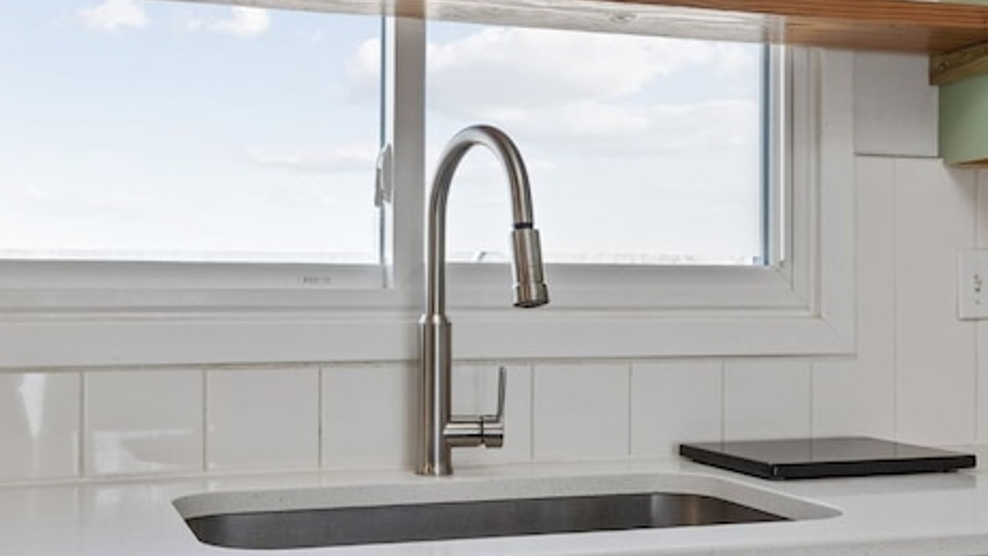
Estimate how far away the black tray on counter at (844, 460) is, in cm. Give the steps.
Opposite edges: (694, 462), (965, 451)
Real span ≈ 34.9 cm
Span in the image = √((965 - 694)² + (462 - 451)²) = 271 px
Focal length ≈ 1220 px
Distance = focal length · real span / span in the image = 1220 · 34.9 / 271 = 157.1 cm
